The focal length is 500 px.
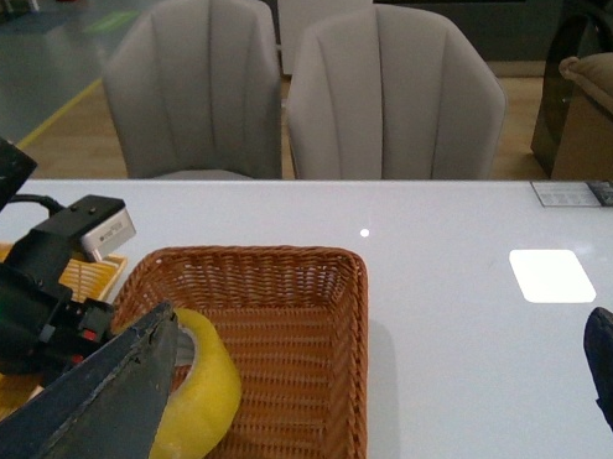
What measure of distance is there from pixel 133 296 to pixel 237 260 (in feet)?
0.360

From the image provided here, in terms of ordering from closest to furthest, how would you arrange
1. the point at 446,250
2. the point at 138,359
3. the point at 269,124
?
the point at 138,359 < the point at 446,250 < the point at 269,124

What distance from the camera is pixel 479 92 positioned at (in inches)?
38.75

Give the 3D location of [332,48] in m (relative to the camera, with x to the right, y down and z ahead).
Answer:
(0.054, -0.376, 1.010)

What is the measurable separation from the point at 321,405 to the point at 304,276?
0.461 ft

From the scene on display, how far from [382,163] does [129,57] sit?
0.664 meters

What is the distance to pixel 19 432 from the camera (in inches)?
2.71

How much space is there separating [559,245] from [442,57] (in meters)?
0.511

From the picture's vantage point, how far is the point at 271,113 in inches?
46.67

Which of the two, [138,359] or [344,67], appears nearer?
[138,359]

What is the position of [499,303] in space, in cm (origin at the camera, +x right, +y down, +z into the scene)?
(22.8, 8.8, 57.1)

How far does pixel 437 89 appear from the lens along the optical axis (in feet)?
3.344

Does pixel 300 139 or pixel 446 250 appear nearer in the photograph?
pixel 446 250

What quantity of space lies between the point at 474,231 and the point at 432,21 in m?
0.526

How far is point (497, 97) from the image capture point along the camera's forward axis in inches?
38.66

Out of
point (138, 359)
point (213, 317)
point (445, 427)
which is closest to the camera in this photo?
point (138, 359)

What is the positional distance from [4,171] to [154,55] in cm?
104.3

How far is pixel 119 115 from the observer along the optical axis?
4.135 feet

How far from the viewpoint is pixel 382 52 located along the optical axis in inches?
39.86

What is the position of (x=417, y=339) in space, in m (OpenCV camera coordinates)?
(0.119, 0.117, 0.521)

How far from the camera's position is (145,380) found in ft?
0.291

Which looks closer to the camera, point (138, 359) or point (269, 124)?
point (138, 359)

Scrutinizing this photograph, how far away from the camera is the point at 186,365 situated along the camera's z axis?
0.417 meters
